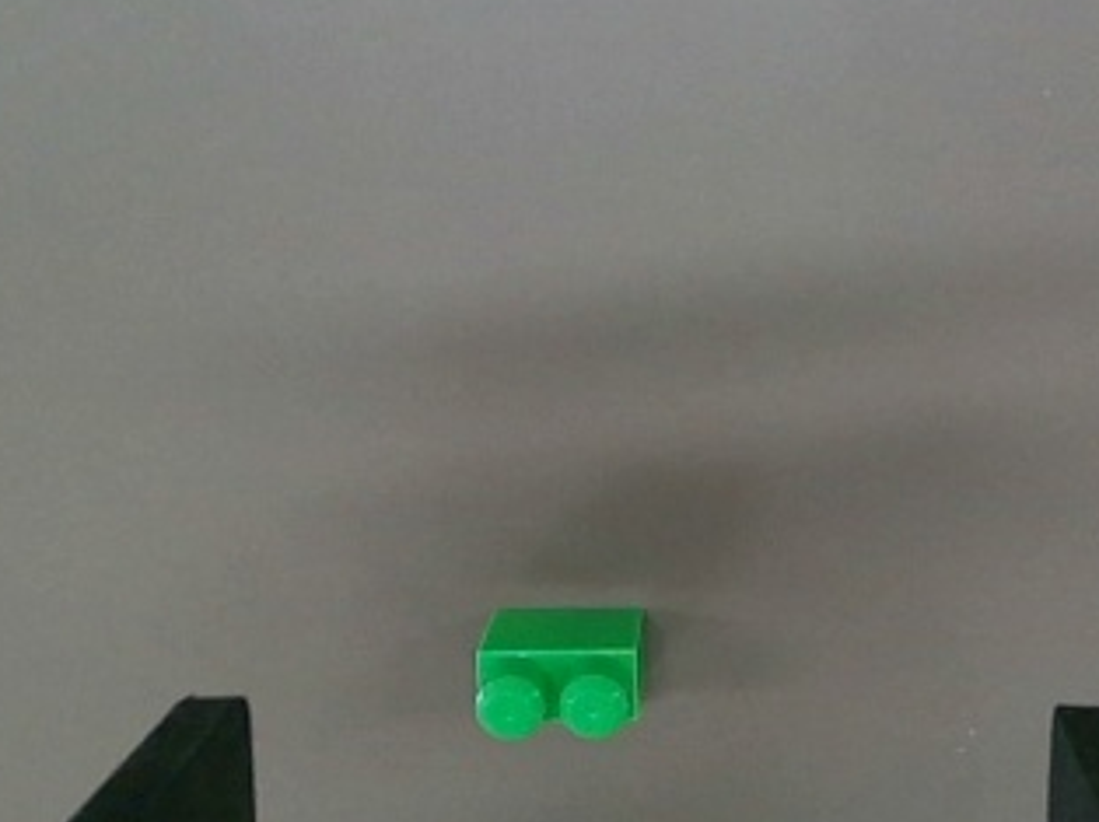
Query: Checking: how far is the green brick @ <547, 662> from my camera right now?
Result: Roughly 52.8 centimetres.
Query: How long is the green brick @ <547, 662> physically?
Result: Roughly 6.4 centimetres.
